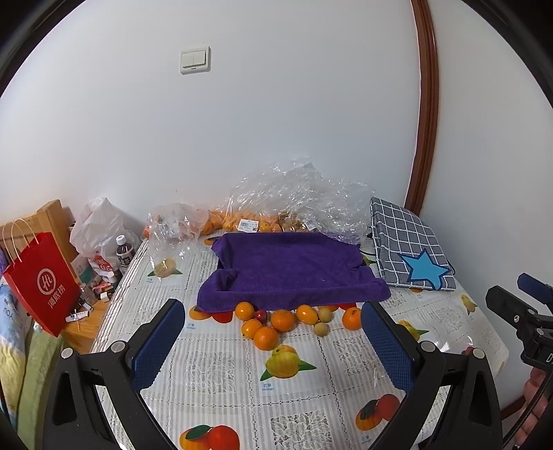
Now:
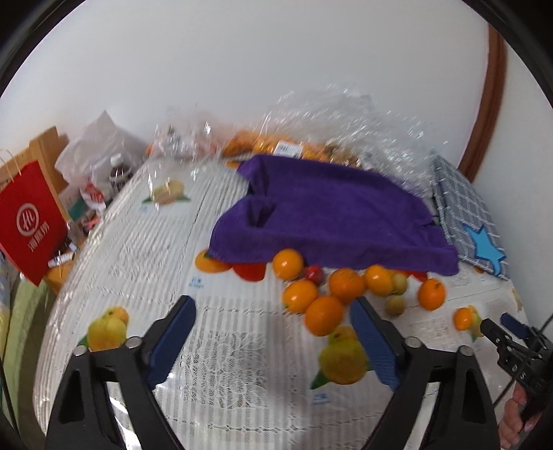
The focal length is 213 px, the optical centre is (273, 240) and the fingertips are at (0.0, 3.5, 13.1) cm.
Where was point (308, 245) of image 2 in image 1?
[258, 297]
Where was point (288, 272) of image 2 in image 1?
[244, 315]
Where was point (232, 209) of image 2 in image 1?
[208, 279]
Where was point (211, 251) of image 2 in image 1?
[198, 306]
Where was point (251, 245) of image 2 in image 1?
[221, 302]
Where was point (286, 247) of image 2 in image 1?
[242, 300]
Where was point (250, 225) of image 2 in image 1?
[220, 290]
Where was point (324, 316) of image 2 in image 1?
[264, 339]
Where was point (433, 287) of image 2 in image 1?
[351, 313]
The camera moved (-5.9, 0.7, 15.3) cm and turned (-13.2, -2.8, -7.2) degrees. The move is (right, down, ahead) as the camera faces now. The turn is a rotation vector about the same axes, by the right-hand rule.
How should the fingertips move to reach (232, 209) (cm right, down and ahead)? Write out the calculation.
Same point in image 1: (208, 279)
Lens distortion: too large to triangulate
Depth by eye ≈ 25.8 cm
Right of the camera = (x − centre x) × depth / focal length = (232 − 273) × 25.8 / 213 = -5.0 cm
Down from the camera = (y − centre y) × depth / focal length = (209 − 240) × 25.8 / 213 = -3.8 cm
From the fingertips = (right, down, depth) − fingertips = (-5.0, -3.8, 25.8) − (0.0, 3.5, 13.1) = (-5.0, -7.3, 12.7) cm
If I closed now, would that point be between the fingertips? no
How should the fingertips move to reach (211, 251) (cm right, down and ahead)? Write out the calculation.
Same point in image 1: (198, 306)
Lens distortion: small
With the camera's turn undone = (198, 306) rotated by (13.2, 2.8, 7.2) degrees = (208, 246)
Parallax in y = 246 − 251 = -5 px, too small to triangulate
Depth by eye ≈ 24.0 cm
Right of the camera ≈ -7.2 cm
Down from the camera ≈ 1.3 cm
From the fingertips = (right, down, depth) − fingertips = (-7.2, 1.3, 24.0) − (0.0, 3.5, 13.1) = (-7.2, -2.2, 10.9) cm
If I closed now, would that point be between the fingertips? no
